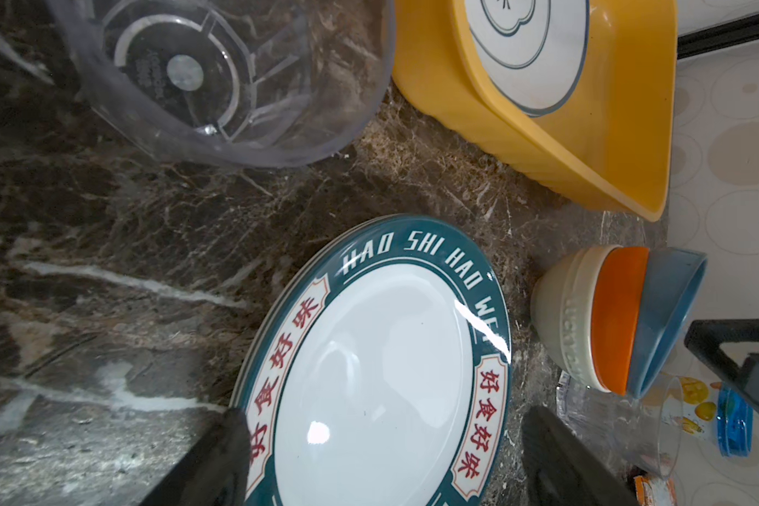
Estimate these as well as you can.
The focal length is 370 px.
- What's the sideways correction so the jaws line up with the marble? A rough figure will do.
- Left: 11cm
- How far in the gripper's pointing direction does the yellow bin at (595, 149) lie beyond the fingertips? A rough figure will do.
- ~34cm
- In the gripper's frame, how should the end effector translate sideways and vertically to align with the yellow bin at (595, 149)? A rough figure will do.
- Right: 24cm, down: 3cm
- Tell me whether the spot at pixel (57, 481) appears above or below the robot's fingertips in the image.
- Below
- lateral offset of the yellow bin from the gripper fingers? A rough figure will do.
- Right: 24cm
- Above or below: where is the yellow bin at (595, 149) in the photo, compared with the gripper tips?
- Above
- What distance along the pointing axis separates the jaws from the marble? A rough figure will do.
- ~5cm
